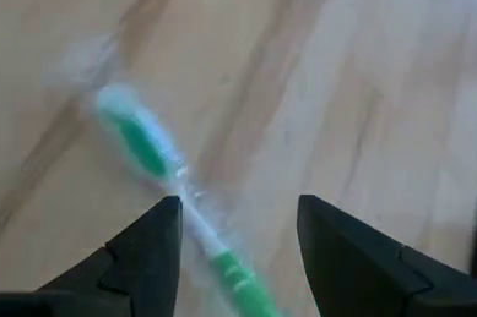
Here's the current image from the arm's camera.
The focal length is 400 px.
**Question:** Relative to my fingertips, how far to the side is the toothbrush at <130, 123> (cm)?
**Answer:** 3.2 cm to the left

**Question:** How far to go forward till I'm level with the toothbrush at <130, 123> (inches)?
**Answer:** 0.9 in

